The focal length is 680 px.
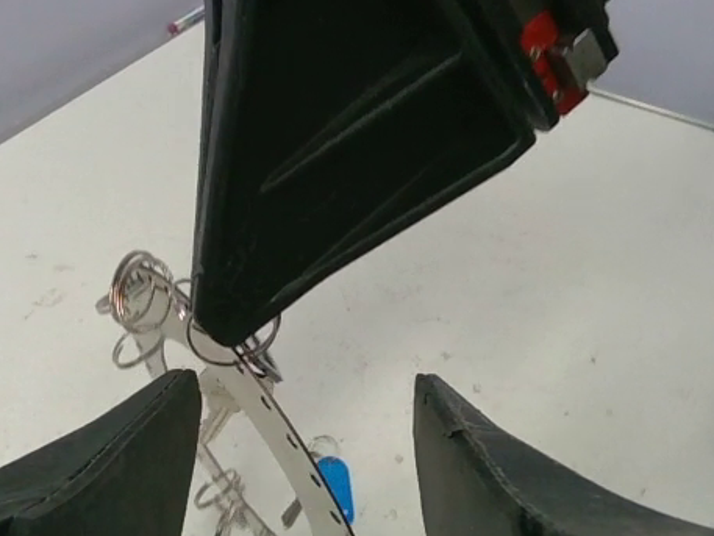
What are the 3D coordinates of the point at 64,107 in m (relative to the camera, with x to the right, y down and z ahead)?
(-0.312, -0.171, 0.717)

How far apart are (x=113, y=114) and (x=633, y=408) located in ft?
1.855

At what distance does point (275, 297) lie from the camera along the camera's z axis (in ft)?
0.485

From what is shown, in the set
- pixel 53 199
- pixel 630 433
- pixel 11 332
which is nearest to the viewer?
pixel 630 433

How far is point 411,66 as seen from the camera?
0.133m

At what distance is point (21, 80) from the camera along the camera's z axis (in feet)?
2.339

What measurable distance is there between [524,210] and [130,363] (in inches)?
13.88

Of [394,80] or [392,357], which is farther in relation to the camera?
[392,357]

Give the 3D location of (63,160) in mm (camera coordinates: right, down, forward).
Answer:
(-285, -104, 648)

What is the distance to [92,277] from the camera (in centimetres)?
53.8

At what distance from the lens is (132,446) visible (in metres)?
0.096

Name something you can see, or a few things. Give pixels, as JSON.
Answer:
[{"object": "keyring", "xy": [271, 425]}]

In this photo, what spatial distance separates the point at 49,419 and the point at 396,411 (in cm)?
23.5

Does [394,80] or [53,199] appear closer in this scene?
[394,80]

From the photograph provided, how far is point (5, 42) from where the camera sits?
2.238 feet

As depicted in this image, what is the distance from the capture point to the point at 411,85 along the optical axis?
0.436 feet

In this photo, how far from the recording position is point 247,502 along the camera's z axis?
39.8cm
